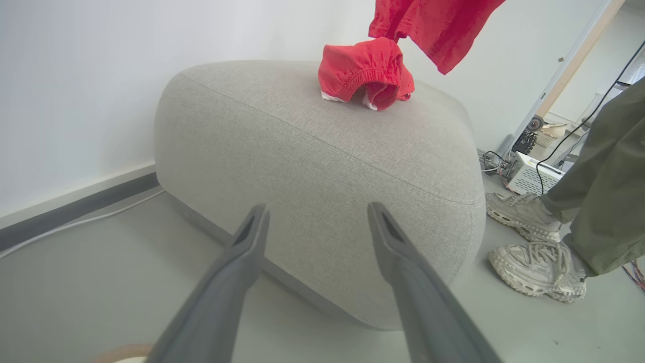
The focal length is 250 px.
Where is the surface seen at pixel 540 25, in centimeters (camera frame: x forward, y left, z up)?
(106.4, -99.0, 76.3)

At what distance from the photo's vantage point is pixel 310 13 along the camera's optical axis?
83.0 cm

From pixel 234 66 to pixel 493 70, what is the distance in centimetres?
134.5

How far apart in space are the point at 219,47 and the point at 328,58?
15.95 inches

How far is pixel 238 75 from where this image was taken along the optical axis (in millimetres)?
397

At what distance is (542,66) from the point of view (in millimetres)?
1131

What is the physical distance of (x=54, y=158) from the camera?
42.0 cm

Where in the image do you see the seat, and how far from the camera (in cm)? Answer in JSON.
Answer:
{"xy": [312, 152], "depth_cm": 31.9}

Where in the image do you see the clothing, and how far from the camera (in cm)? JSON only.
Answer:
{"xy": [365, 71], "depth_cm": 32.4}

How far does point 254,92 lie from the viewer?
36.6cm

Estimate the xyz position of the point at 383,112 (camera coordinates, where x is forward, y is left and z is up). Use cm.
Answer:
(39.4, -9.5, 12.8)

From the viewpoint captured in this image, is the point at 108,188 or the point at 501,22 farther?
the point at 501,22

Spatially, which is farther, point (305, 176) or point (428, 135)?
point (428, 135)

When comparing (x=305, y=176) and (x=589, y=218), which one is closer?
(x=305, y=176)

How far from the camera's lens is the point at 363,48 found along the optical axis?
0.325 metres

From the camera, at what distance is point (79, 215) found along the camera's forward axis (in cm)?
49.5

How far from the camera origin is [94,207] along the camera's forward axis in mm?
518

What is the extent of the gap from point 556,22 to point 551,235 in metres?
0.959

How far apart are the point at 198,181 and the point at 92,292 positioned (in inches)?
10.07
